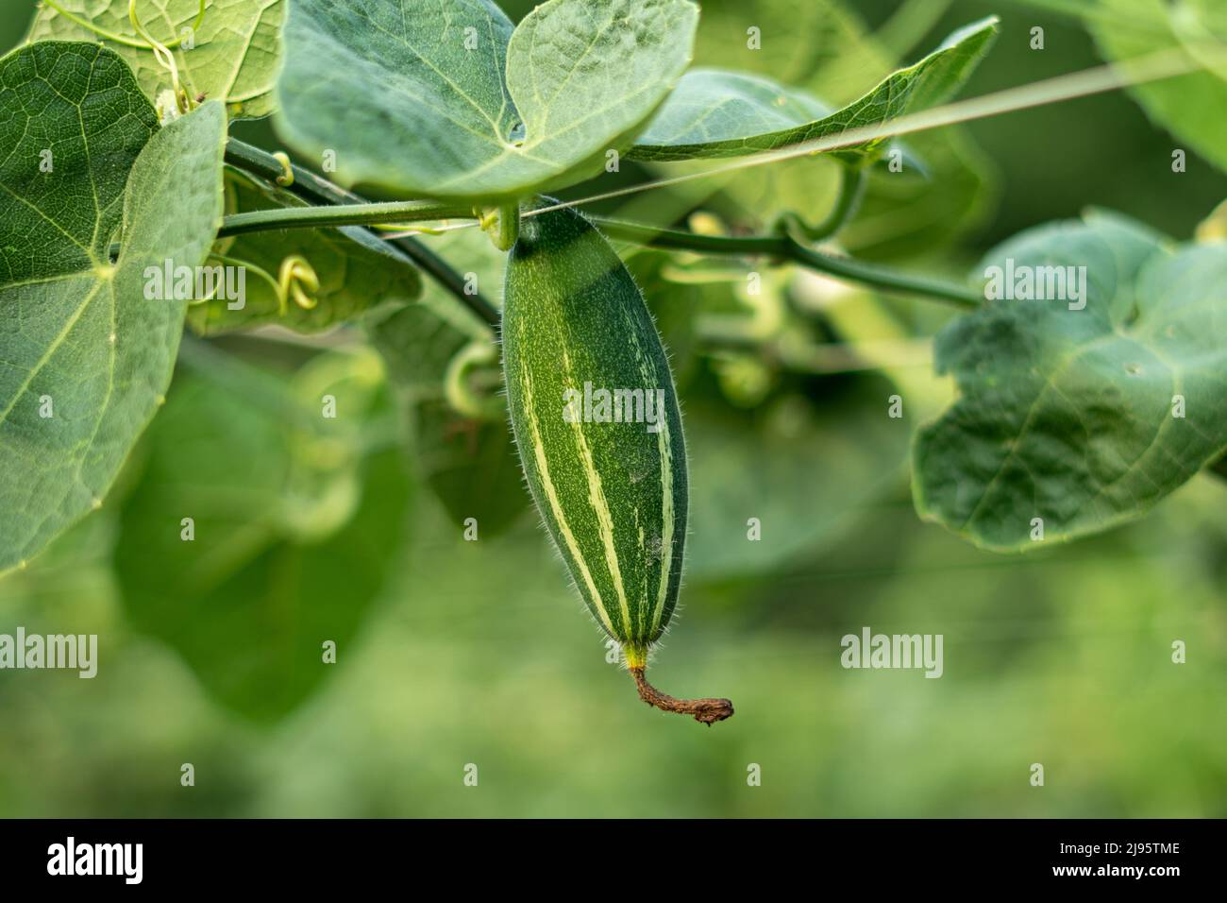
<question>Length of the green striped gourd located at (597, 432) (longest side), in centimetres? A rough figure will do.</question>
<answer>~8 cm</answer>
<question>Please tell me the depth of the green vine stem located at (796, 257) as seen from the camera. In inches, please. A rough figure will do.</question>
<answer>~13 in</answer>
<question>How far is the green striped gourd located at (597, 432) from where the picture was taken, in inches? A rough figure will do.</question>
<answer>~11 in</answer>
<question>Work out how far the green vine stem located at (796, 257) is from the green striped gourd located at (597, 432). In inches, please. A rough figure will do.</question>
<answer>~3 in</answer>
